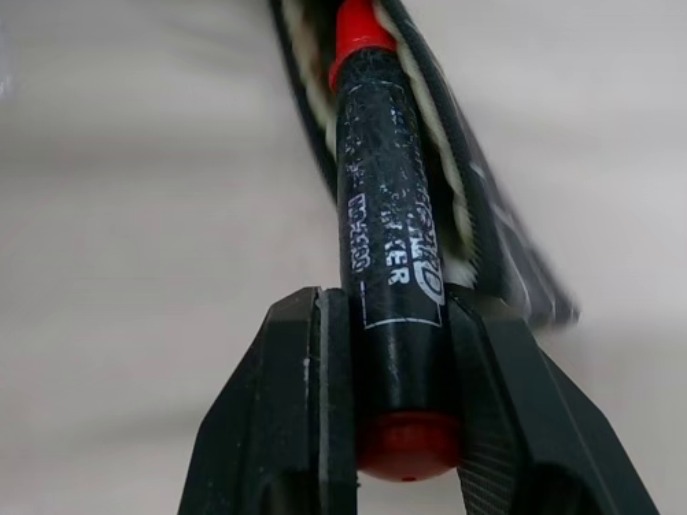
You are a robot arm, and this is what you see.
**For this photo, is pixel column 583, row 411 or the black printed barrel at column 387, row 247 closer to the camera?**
Pixel column 583, row 411.

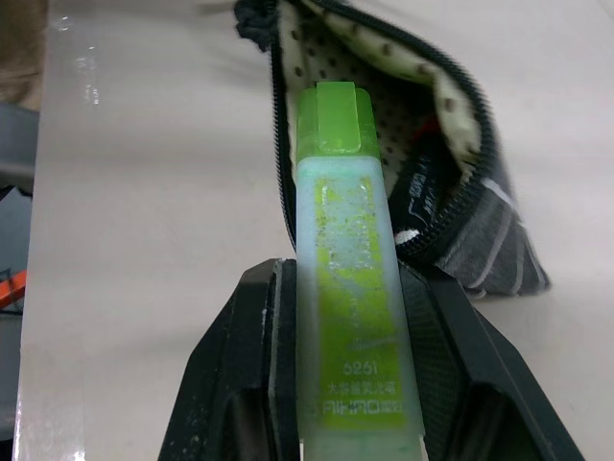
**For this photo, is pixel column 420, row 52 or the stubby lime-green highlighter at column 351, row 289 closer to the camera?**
The stubby lime-green highlighter at column 351, row 289.

